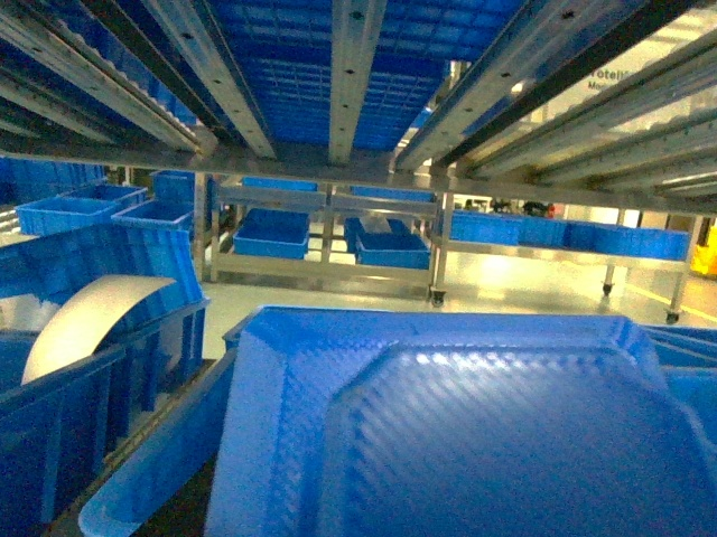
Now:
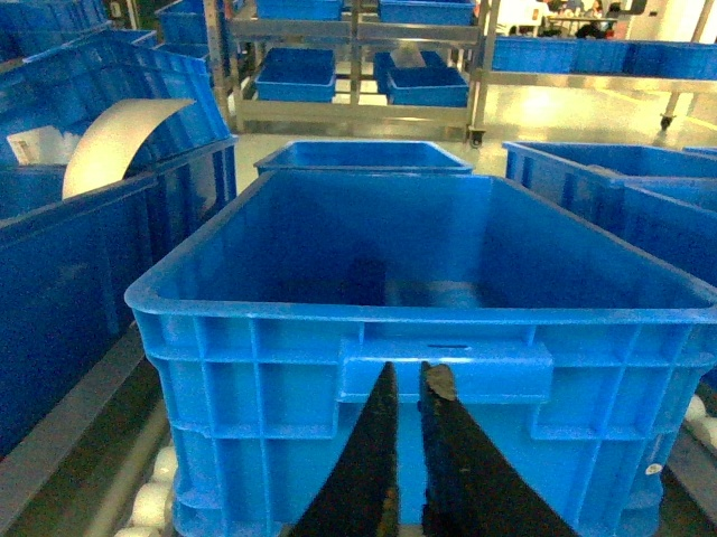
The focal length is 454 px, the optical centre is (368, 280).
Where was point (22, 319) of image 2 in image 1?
out of view
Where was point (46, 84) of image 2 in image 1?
[37, 259]
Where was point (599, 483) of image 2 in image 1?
out of view
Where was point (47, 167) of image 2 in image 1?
[18, 334]
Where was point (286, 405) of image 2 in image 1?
out of view
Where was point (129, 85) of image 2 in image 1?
[115, 260]
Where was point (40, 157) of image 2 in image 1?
[14, 322]
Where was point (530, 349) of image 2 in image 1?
out of view
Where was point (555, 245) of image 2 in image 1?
hidden
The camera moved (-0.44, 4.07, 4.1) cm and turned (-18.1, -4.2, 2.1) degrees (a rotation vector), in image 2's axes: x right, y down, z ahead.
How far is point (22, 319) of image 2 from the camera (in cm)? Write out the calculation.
Same point in image 1: out of view, so can't triangulate
Depth by eye ~ 34.8 cm
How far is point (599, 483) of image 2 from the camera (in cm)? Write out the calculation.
Same point in image 1: out of view, so can't triangulate
Depth by eye ~ 26.7 cm
